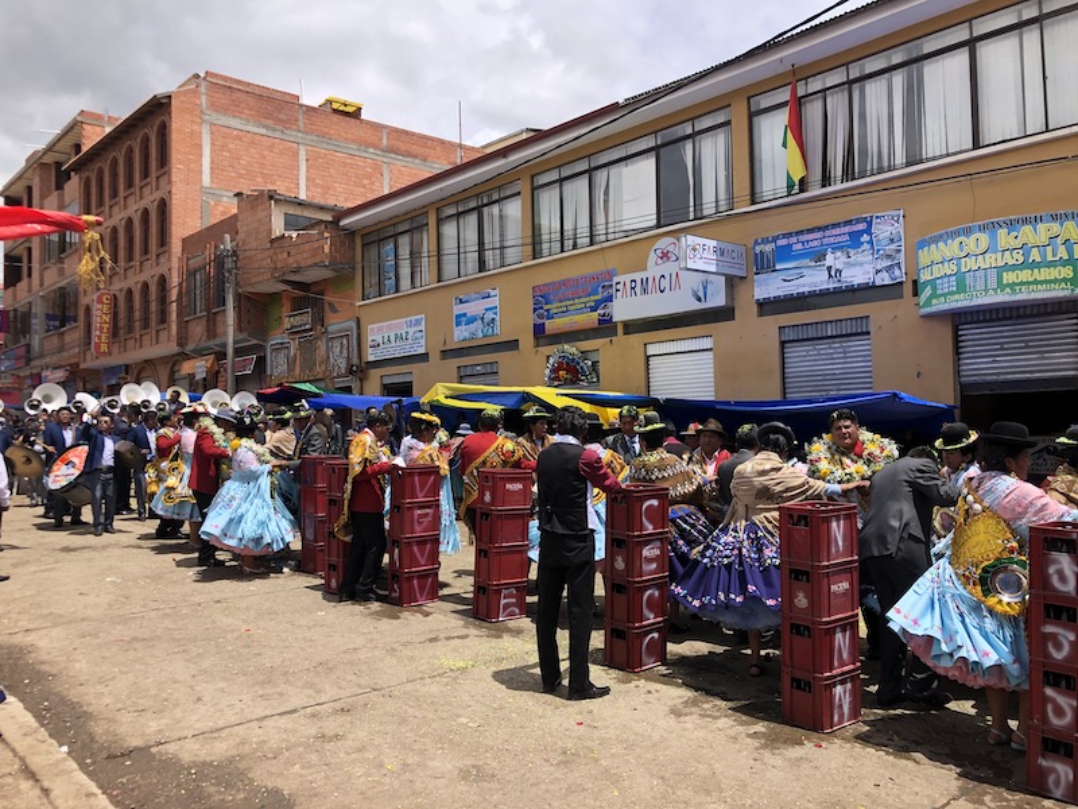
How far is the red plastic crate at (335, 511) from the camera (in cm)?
857.8
